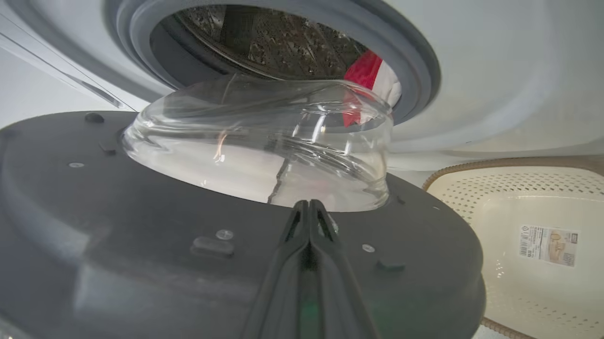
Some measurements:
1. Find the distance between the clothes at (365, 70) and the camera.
30.0 cm
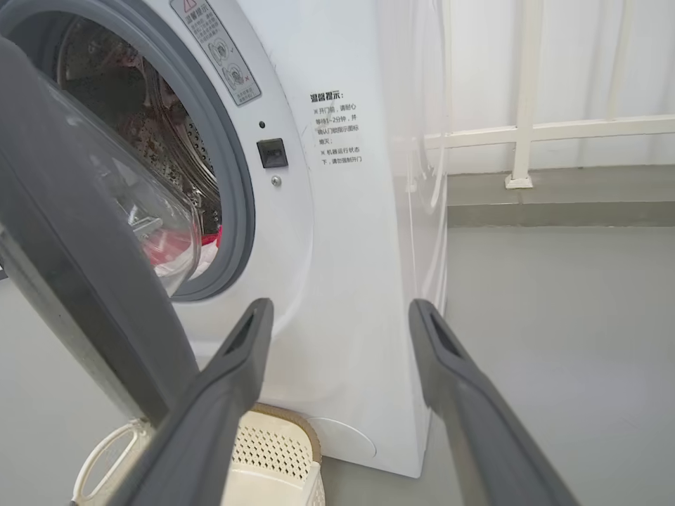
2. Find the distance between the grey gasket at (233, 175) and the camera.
30.0 cm
